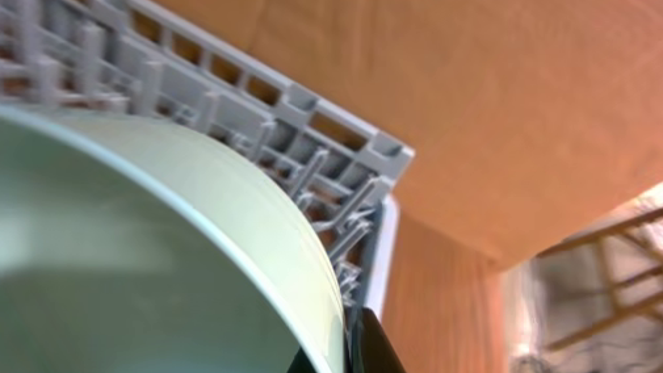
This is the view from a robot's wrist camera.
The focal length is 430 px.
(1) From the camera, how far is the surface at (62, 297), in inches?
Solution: 5.1 inches
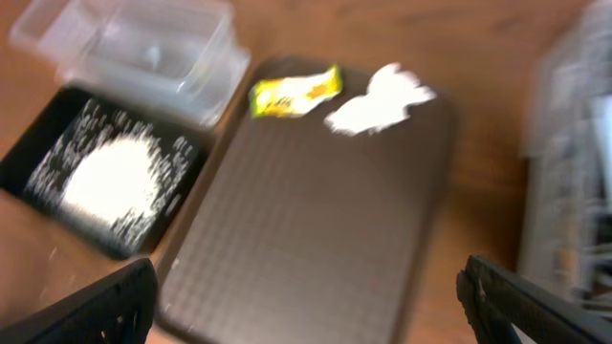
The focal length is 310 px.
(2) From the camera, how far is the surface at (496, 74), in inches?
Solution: 16.7 inches
